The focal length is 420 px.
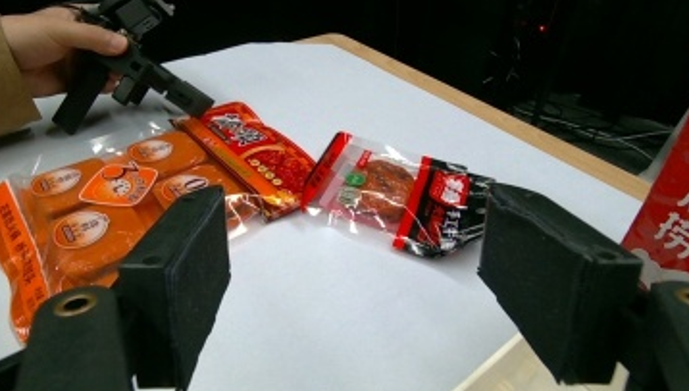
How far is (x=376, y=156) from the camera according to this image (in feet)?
1.239

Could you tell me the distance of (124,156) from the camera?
354 millimetres

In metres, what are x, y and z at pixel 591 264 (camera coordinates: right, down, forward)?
(0.039, 0.011, 0.068)

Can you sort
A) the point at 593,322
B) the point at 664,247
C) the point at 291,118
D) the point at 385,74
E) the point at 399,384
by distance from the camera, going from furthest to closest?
the point at 385,74 → the point at 291,118 → the point at 399,384 → the point at 664,247 → the point at 593,322

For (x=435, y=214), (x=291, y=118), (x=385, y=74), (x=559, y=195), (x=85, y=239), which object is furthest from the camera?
(x=385, y=74)

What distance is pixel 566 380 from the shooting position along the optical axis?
0.249 feet

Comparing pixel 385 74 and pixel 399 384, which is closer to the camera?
pixel 399 384

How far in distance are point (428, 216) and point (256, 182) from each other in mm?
145

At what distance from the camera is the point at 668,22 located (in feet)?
5.474

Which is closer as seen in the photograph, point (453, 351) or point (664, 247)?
point (664, 247)

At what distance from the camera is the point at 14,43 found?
0.343 m

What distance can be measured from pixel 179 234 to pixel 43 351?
0.027 meters

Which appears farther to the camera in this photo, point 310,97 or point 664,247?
point 310,97

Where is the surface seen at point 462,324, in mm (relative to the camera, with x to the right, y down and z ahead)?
(77, 84, 281)

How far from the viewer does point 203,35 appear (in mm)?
1242

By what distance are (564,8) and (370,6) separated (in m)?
0.935

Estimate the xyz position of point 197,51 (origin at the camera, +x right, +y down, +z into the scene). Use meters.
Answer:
(-0.456, -0.448, 1.256)

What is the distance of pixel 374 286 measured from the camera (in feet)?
0.983

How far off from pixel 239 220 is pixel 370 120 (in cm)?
21.0

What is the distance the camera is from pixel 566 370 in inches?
2.96

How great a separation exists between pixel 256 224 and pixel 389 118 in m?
0.221

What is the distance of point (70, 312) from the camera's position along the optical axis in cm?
5.9
